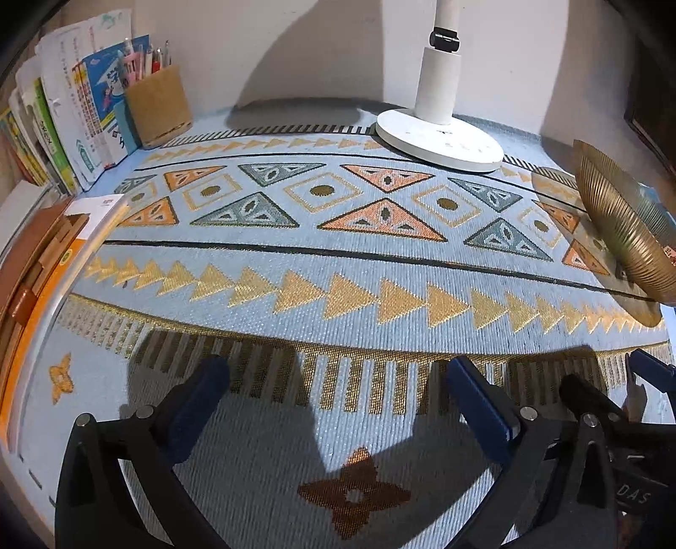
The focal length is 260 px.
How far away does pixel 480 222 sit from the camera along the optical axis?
0.174 metres

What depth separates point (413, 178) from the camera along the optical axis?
0.206m

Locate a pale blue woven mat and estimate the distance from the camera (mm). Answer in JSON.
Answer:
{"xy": [338, 262], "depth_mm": 149}

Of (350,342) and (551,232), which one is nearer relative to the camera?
(350,342)

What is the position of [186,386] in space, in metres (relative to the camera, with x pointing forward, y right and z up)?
(0.078, -0.054, -0.038)

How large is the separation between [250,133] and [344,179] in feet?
0.549

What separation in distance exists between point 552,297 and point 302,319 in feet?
0.551

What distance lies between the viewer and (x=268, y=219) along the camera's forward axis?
0.568ft

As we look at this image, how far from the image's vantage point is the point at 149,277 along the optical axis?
0.469ft

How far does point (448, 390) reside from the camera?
105 millimetres

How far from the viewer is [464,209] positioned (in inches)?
7.22

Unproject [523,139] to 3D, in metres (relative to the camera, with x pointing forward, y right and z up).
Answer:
(0.290, 0.306, 0.232)

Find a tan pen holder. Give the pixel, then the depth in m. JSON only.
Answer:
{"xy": [158, 105], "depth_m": 0.247}

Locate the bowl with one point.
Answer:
(625, 236)

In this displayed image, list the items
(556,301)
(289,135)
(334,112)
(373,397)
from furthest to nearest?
(334,112) > (289,135) > (556,301) > (373,397)

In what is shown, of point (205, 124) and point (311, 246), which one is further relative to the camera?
point (205, 124)

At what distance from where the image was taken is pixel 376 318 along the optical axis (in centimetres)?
12.8

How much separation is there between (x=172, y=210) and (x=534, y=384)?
0.286m

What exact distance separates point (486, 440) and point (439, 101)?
327 millimetres

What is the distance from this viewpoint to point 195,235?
16.5cm
